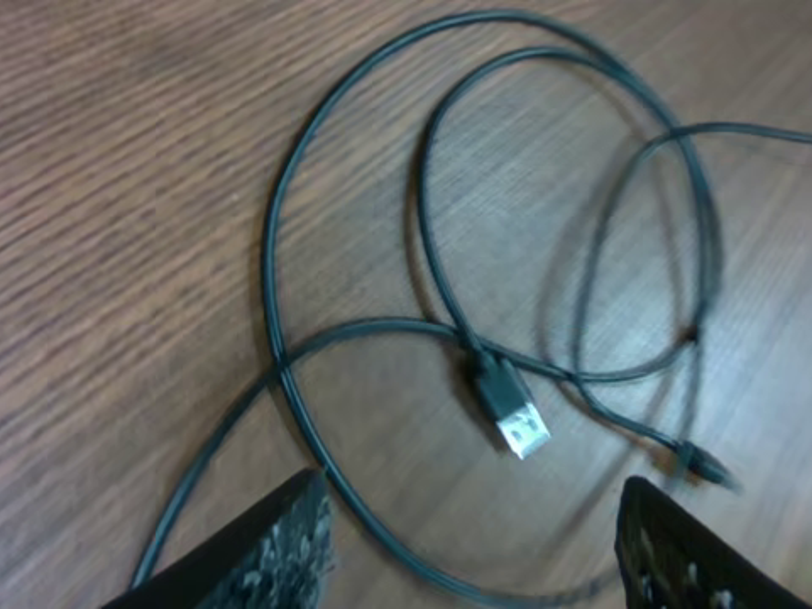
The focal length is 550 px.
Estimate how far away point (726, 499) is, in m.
0.22
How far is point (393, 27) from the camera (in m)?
0.17
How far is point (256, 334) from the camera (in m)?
0.14
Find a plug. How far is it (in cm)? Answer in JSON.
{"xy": [501, 388], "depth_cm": 16.5}
